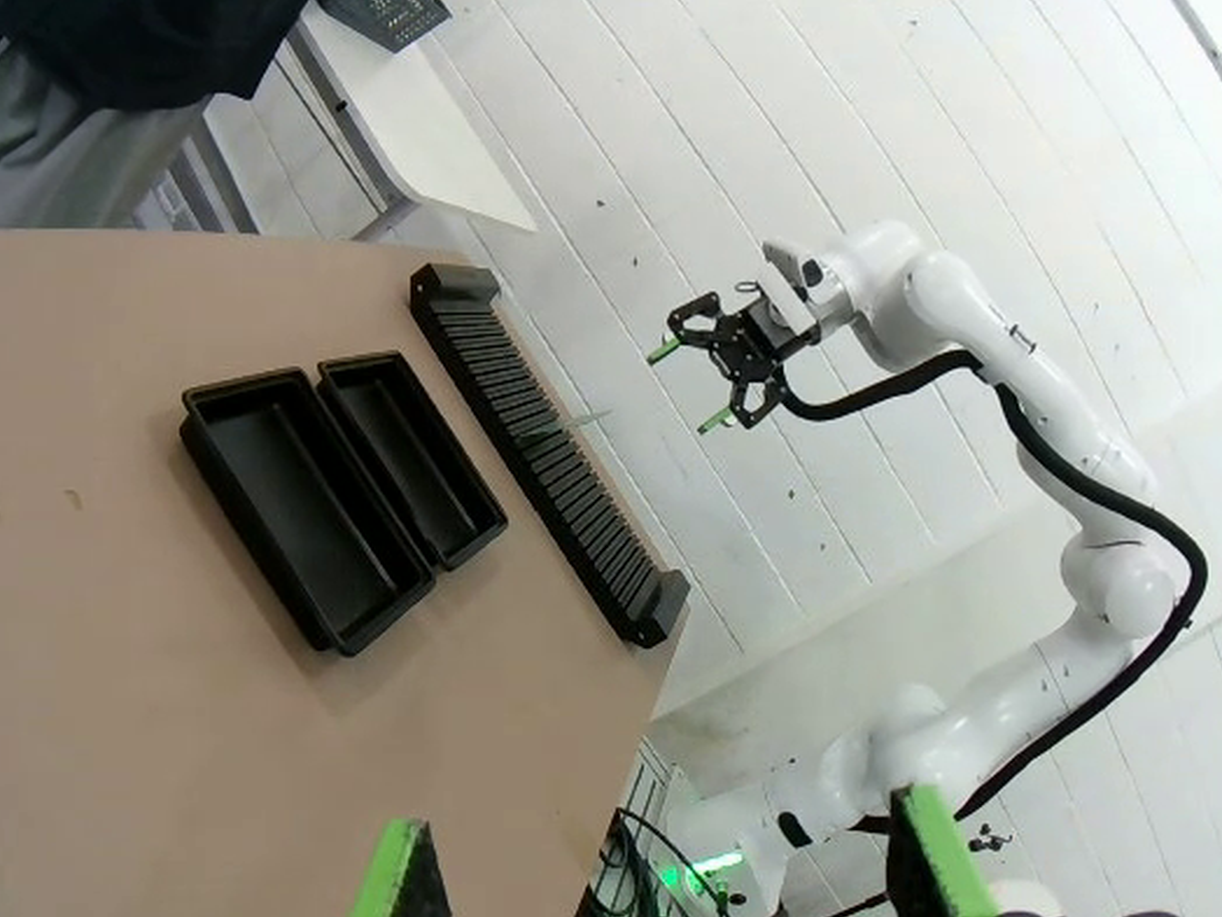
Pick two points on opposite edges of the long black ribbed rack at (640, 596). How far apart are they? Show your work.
True size: about 47.6 cm
Edges: (432, 264), (669, 636)
Size in pixels = sqrt((669 - 432)^2 + (636 - 264)^2) = 441 px
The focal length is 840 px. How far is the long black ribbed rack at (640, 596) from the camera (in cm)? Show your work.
Depth = focal length * true size / size in pixels = 840 * 47.6 / 441 = 90.7 cm
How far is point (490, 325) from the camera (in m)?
0.95
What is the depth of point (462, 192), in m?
1.22
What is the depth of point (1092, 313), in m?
1.78
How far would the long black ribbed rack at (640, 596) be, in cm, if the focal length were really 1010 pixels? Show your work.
Depth = focal length * true size / size in pixels = 1010 * 47.6 / 441 = 109.0 cm
